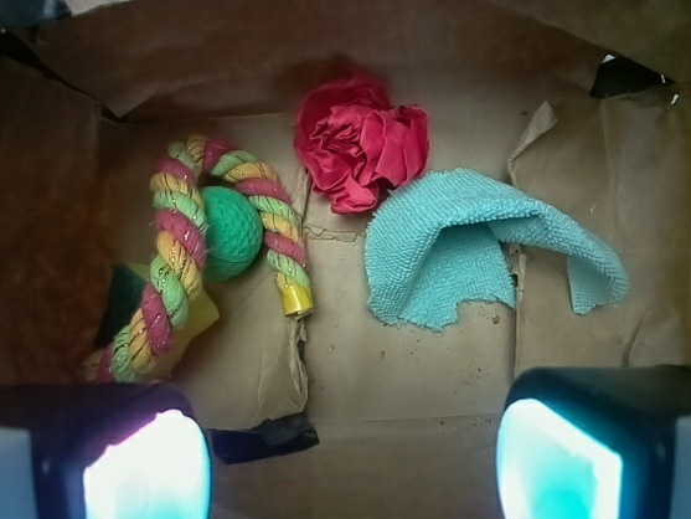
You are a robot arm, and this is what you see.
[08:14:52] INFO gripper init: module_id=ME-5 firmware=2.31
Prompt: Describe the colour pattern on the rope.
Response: The rope has twisted strands of pink, green and yellow-orange that form diagonal stripes.

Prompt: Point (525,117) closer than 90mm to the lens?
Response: No.

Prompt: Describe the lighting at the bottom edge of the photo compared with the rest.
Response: Two spots on the gripper at the bottom are glaringly bright, while the rest of the scene is fairly dim.

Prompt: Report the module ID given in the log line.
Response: The module ID is ME-5.

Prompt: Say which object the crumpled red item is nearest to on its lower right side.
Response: The crumpled red item is next to the blue cloth.

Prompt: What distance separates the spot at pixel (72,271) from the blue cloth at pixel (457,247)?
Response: About 173mm.

